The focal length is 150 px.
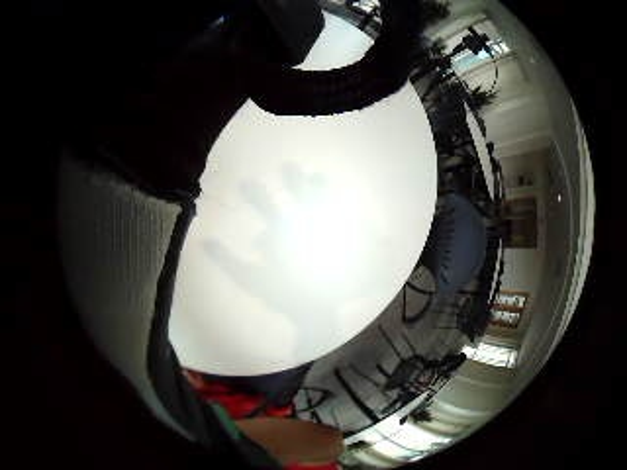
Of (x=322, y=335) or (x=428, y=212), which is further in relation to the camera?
(x=428, y=212)

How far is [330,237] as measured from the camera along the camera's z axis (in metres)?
0.220

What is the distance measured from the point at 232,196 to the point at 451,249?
897 millimetres

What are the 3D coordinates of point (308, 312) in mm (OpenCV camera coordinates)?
(-15, 129, 201)

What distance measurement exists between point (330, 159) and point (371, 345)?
204.2 cm

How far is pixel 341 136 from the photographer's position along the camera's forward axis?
21.8 centimetres

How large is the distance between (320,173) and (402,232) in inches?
8.06

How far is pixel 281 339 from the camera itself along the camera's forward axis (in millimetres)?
183

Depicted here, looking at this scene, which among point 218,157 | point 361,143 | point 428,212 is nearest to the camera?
point 218,157

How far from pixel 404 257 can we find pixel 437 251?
1.962ft

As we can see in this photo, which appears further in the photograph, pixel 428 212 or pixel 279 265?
pixel 428 212

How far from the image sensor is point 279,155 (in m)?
0.187

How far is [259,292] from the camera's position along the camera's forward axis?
18.0 cm

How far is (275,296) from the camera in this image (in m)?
0.187

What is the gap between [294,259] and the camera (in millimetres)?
200

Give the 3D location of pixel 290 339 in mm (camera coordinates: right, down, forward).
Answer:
(-42, 174, 188)

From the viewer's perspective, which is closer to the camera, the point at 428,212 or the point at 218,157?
the point at 218,157

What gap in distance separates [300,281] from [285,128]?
21.8cm

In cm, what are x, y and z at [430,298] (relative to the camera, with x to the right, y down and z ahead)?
(56.3, 36.7, 58.1)

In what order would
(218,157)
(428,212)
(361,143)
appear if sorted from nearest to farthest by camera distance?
(218,157)
(361,143)
(428,212)

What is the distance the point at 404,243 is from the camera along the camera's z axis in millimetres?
282

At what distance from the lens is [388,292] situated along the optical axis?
264 millimetres

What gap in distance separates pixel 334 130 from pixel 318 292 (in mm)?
255
